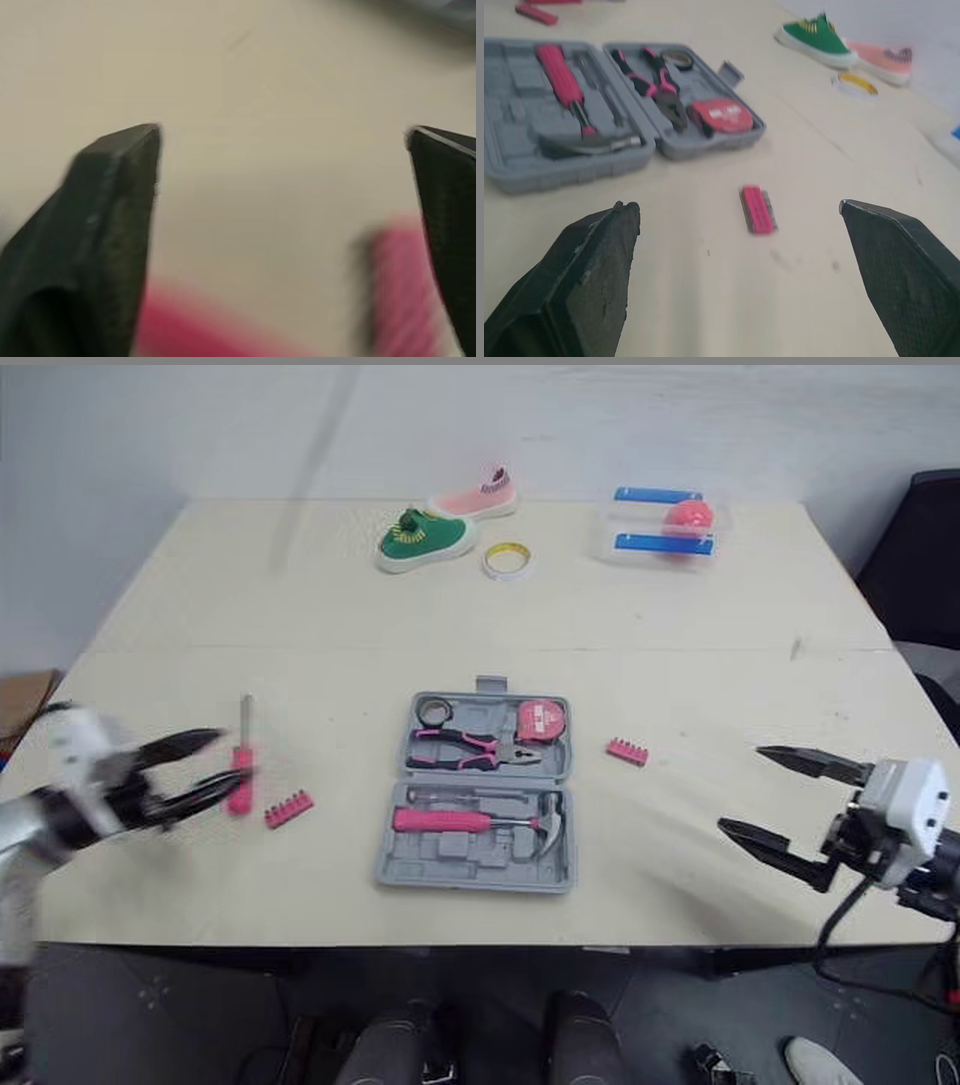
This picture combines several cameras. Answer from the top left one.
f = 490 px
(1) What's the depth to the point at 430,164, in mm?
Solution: I'd estimate 88 mm.
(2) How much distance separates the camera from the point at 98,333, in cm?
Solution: 6 cm.
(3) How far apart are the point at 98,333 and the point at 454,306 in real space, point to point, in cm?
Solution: Approximately 6 cm.
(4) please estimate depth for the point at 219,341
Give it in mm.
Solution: 145 mm or so.
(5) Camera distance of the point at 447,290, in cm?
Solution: That's 8 cm.
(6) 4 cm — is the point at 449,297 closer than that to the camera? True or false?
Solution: false
